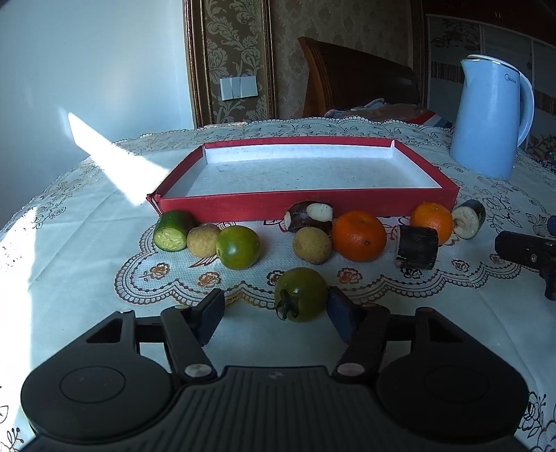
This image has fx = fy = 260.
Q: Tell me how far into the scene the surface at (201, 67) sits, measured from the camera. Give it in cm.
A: 76
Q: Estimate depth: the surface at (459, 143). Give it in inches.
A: 15
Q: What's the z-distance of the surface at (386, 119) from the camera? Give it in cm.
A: 120
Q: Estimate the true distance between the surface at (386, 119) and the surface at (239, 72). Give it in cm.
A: 80
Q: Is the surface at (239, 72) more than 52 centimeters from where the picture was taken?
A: yes
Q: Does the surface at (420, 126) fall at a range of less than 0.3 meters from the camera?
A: no
